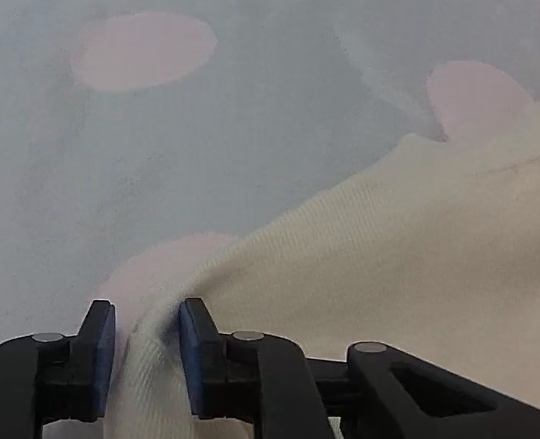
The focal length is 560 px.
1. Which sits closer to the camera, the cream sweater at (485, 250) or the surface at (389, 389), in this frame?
The surface at (389, 389).
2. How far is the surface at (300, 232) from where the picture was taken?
~0.17m.
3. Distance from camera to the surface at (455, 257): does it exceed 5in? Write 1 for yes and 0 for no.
1
